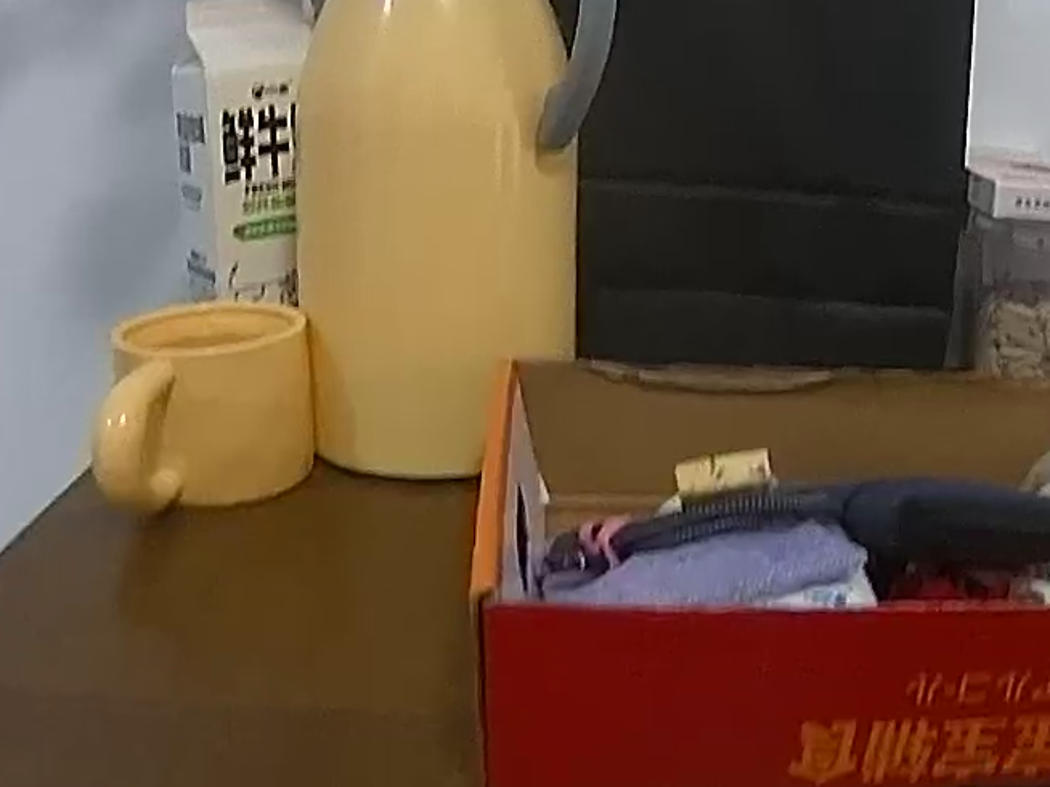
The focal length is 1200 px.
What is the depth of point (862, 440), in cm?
53.7
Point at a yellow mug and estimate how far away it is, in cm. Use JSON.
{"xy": [212, 428], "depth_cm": 53.1}
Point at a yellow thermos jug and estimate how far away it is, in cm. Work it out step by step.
Position in the image: (437, 171)
Opposite edges: (298, 133), (575, 167)
Span in the image = sqrt((575 - 298)^2 + (167 - 133)^2) = 279 px
Real span: about 13.3 cm
Distance from the camera = focal length * real span / span in the image = 1200 * 13.3 / 279 = 57.2 cm
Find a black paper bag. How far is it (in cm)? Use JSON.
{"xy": [774, 106], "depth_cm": 65.1}
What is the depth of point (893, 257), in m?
0.672
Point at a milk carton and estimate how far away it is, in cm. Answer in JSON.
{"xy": [244, 154], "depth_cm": 60.4}
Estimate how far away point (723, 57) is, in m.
0.644
